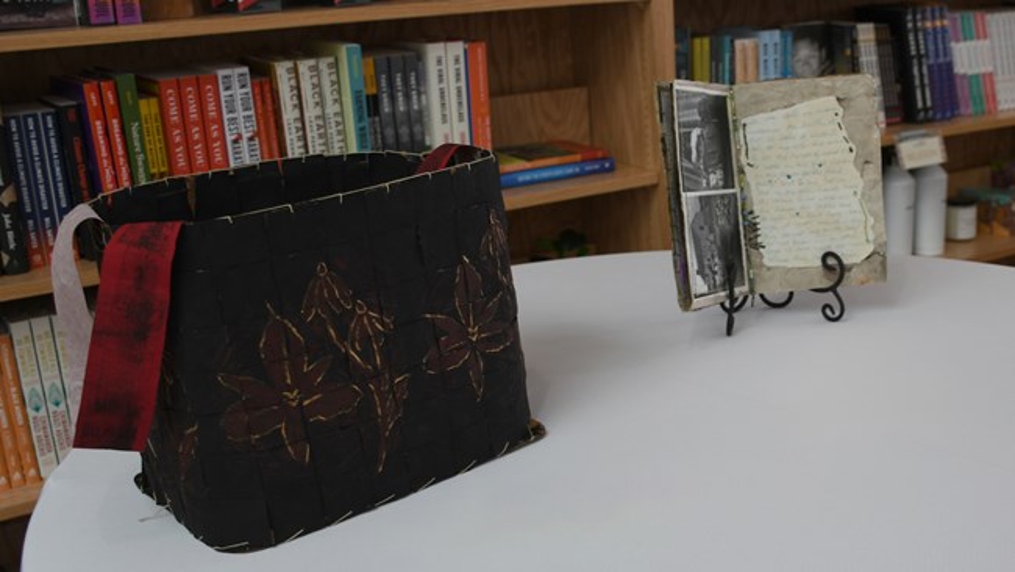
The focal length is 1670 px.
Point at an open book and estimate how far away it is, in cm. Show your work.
Position in the image: (773, 185)
Edges: (673, 244), (876, 119)
Size in the image = sqrt((876 - 673)**2 + (244 - 119)**2) = 238 px
Physical size ~ 27.3 cm
Depth = focal length * physical size / size in the image = 1670 * 27.3 / 238 = 191.6 cm
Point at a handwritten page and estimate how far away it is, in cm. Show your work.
Position in the image: (804, 185)
Edges: (784, 110), (820, 258)
Size in the image = sqrt((820 - 784)**2 + (258 - 110)**2) = 152 px
Physical size ~ 17.5 cm
Depth = focal length * physical size / size in the image = 1670 * 17.5 / 152 = 192.3 cm
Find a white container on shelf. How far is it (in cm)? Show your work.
Position in the image: (931, 210)
Edges: (928, 255), (933, 166)
Size in the image = sqrt((933 - 928)**2 + (255 - 166)**2) = 89 px
Physical size ~ 19.5 cm
Depth = focal length * physical size / size in the image = 1670 * 19.5 / 89 = 365.9 cm
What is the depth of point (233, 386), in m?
1.50
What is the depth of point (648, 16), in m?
3.07
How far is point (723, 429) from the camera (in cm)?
168.1
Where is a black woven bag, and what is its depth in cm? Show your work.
Position in the image: (324, 339)
Edges: (141, 475), (502, 218)
Size in the image = sqrt((502 - 141)**2 + (475 - 218)**2) = 443 px
Physical size ~ 41.1 cm
Depth = focal length * physical size / size in the image = 1670 * 41.1 / 443 = 154.9 cm
